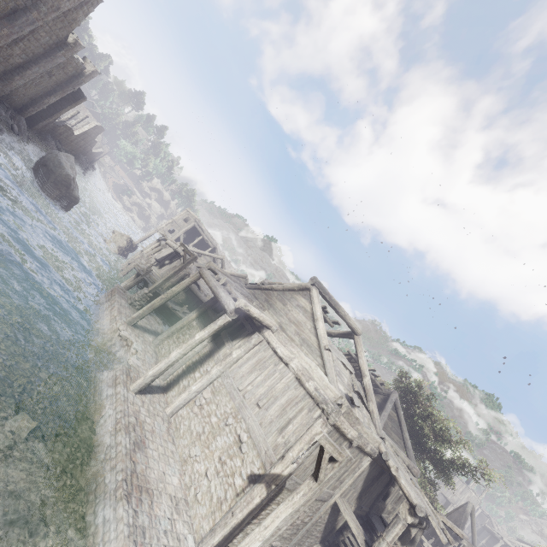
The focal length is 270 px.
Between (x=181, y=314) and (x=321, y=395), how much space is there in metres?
15.8

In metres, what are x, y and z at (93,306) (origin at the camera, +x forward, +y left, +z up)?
(15.80, 10.40, -1.90)

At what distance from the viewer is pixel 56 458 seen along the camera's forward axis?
7.30m

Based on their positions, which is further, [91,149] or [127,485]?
[91,149]

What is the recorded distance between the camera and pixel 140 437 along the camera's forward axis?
902 cm

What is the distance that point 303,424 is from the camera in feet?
29.4

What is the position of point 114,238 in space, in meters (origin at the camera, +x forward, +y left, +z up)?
(32.59, 19.00, 4.23)

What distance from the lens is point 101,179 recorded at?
61.0 m

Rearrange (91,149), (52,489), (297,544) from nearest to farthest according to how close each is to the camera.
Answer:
(52,489)
(297,544)
(91,149)

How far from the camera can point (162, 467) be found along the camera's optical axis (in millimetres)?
8953

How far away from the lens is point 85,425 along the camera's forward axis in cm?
893

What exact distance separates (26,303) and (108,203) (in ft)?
159

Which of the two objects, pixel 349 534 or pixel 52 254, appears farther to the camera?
pixel 52 254

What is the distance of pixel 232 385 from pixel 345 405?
4557mm

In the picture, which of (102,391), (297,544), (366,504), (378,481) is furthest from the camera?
(366,504)

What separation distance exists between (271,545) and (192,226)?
123 feet

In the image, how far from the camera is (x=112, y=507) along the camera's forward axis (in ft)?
22.0

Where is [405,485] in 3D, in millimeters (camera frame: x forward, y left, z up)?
(10648, -5141, -8269)

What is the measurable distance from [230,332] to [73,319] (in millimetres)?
7459

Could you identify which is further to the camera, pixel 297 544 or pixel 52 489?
pixel 297 544

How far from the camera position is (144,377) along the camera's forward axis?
34.5 feet

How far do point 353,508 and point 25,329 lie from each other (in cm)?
1580

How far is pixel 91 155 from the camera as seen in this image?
54250 millimetres
